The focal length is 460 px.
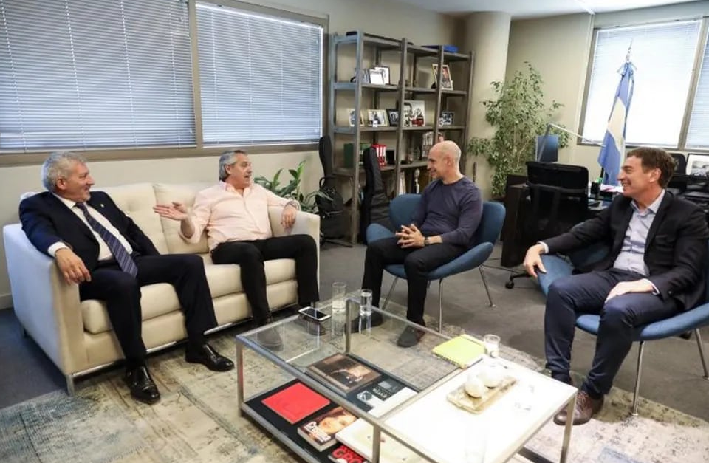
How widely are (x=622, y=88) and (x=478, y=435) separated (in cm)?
433

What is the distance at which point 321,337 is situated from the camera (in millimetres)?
2120

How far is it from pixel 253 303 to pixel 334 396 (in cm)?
117

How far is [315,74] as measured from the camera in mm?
4453

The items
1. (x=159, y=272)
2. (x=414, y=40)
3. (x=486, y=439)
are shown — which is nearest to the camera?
(x=486, y=439)

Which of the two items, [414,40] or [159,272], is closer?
[159,272]

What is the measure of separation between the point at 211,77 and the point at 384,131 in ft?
6.72

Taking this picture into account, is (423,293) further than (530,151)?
No

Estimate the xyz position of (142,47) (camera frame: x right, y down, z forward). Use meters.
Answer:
(-1.51, -1.31, 3.27)

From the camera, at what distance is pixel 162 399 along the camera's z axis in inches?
79.5

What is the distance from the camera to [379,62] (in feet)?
15.9

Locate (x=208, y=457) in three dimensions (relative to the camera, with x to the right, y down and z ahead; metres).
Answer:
(-0.54, 0.84, 1.69)

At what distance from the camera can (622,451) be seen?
1.77 metres

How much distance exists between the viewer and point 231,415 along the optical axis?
6.33 feet

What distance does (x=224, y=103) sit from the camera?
12.6 ft

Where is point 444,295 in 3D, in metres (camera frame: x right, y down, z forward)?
(0.67, 0.47, 3.36)

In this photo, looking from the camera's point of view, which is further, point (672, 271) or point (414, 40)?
point (414, 40)

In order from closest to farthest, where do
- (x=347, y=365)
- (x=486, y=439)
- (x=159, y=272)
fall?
(x=486, y=439) → (x=347, y=365) → (x=159, y=272)

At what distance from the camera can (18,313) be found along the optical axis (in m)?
2.44

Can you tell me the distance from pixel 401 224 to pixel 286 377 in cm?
134

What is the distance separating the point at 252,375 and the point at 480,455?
51.7 inches

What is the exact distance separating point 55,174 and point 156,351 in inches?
38.8

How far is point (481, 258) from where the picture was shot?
258cm
